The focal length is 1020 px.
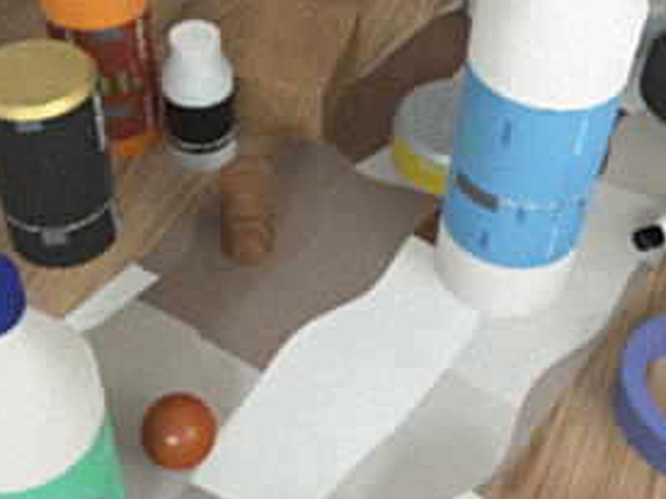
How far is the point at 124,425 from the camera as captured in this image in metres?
0.52

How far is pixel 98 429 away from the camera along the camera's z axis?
1.265ft

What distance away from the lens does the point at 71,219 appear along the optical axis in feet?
1.82

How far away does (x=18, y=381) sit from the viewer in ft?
1.14

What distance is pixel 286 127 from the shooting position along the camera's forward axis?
66.4 centimetres

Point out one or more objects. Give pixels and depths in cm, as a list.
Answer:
- box [289, 61]: 65.5 cm
- can [47, 151]: 51.6 cm

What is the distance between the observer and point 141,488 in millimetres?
496

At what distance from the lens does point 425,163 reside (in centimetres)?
62.1
